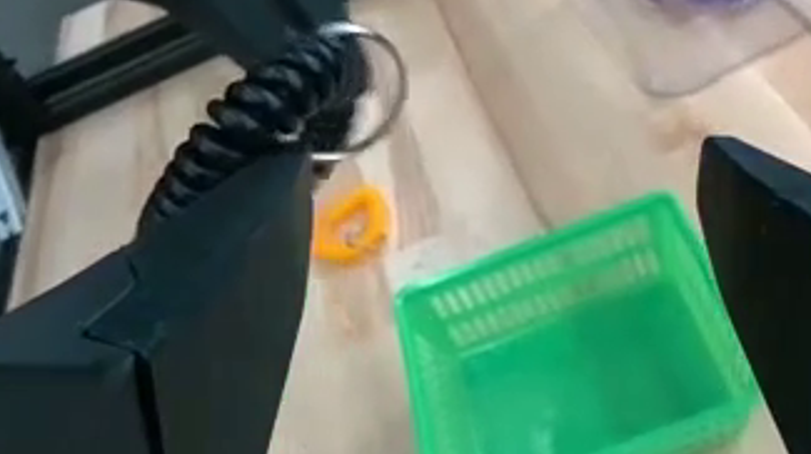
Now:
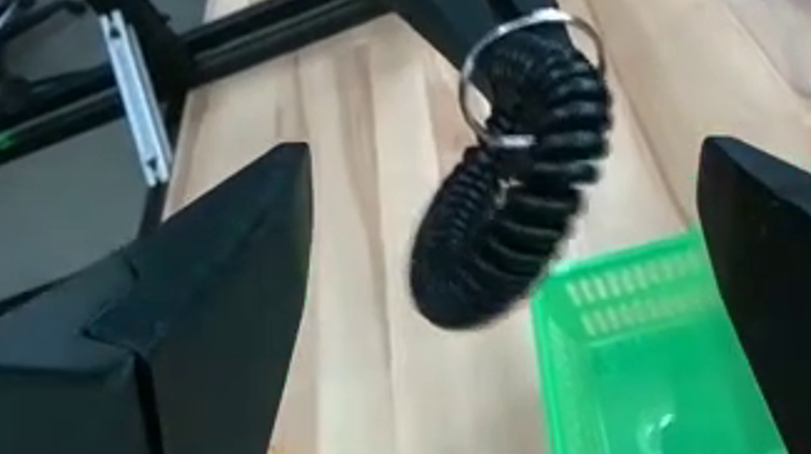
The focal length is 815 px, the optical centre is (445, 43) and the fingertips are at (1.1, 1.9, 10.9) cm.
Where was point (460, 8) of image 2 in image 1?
[256, 27]
